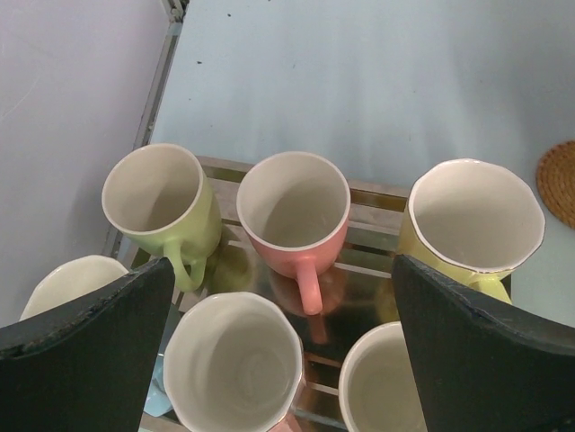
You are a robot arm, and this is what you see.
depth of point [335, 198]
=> Roughly 0.298 meters.
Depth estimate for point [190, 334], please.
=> Roughly 0.245 meters.
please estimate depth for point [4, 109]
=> Roughly 0.318 meters.
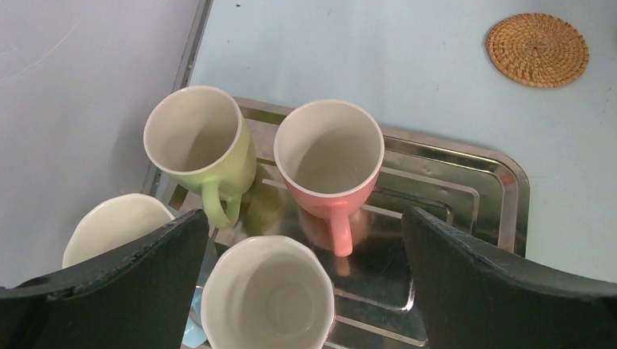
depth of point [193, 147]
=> Roughly 0.338 meters.
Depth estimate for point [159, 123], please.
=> Roughly 0.287 meters.
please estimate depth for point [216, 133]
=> Roughly 0.334 meters.
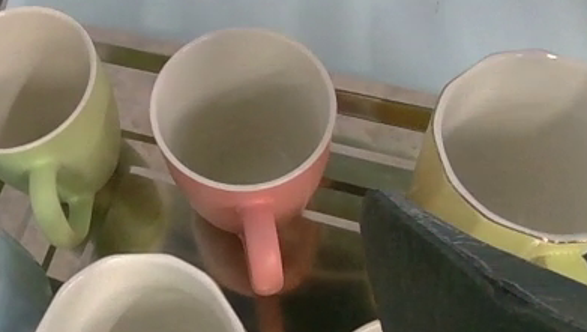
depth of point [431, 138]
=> Roughly 0.269 meters.
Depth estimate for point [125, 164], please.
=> Roughly 0.383 meters.
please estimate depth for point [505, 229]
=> Roughly 0.254 meters.
